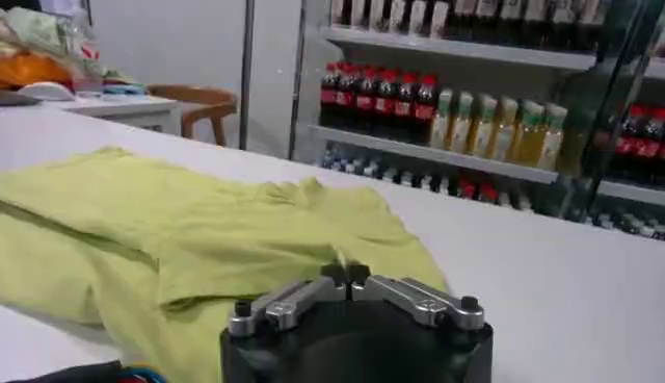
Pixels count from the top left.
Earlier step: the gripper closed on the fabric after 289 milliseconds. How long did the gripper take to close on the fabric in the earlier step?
It took 289 milliseconds.
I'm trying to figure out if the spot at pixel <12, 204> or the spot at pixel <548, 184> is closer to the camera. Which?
The spot at pixel <12, 204> sits closer.
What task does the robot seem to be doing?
It seems to be handling or folding a piece of clothing on a table.
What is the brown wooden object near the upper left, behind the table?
A wooden chair
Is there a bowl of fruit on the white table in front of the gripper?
No, there is no bowl of fruit on the table.
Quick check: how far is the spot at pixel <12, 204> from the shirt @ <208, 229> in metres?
I get 0.201 m.
